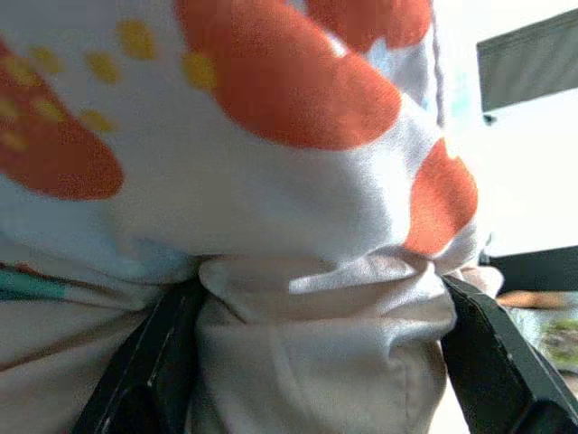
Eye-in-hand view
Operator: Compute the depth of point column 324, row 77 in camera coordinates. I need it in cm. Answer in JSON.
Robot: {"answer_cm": 5.7}
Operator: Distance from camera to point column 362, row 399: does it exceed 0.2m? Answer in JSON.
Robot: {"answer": false}
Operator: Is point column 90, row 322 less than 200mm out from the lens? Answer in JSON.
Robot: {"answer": true}
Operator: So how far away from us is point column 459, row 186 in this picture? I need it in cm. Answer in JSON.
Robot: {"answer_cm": 8.0}
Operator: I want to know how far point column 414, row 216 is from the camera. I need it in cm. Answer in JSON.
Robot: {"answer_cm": 7.6}
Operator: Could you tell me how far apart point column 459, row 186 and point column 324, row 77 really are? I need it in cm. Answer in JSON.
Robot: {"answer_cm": 4.1}
